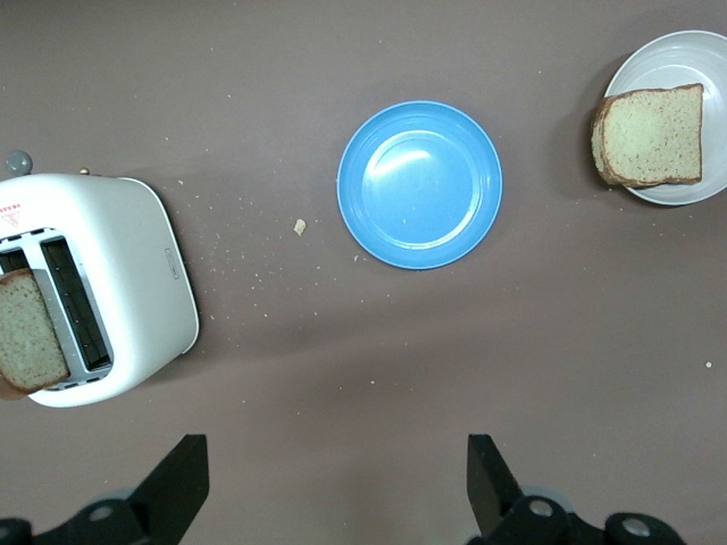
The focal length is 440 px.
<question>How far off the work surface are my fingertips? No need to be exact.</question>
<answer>407 mm</answer>
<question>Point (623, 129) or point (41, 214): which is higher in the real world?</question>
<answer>Point (41, 214)</answer>
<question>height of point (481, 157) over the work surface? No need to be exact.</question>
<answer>17 mm</answer>
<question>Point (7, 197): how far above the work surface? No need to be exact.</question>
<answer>162 mm</answer>
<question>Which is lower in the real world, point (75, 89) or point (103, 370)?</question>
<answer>Point (75, 89)</answer>
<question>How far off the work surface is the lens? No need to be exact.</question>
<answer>560 mm</answer>
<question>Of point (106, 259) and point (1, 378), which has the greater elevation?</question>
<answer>Point (1, 378)</answer>
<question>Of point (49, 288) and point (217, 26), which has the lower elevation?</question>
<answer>Point (217, 26)</answer>
